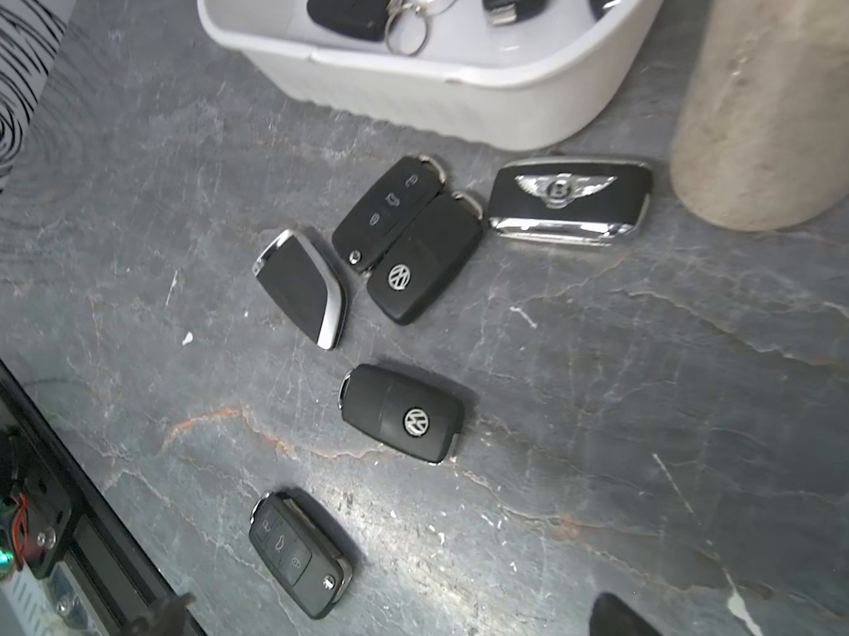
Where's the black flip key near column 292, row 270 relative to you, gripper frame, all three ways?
left 6.0 centimetres, then up 2.6 centimetres, then forward 18.4 centimetres
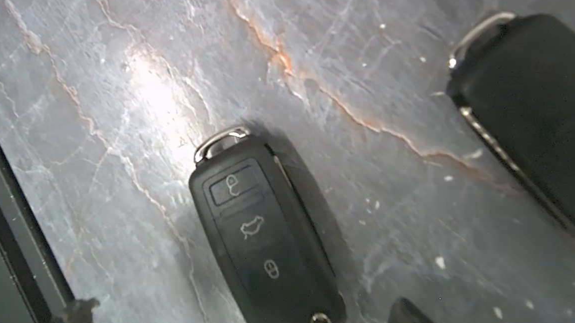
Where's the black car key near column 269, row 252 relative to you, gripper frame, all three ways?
right 0.8 centimetres, then up 0.5 centimetres, then forward 1.5 centimetres
